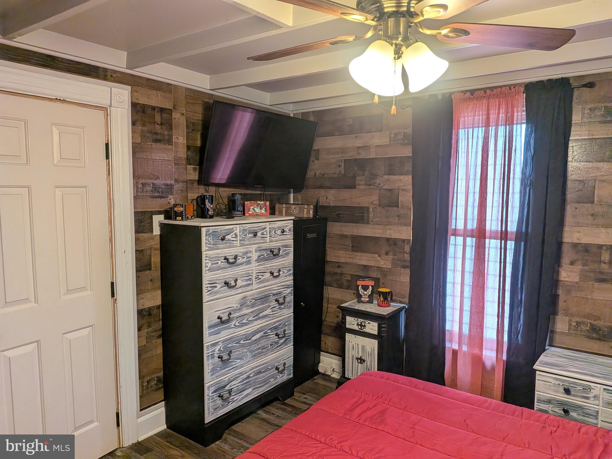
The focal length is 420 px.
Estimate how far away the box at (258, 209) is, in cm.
317.3
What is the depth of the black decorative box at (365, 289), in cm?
322.3
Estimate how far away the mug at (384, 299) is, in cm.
311.7
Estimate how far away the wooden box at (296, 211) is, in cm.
344.8
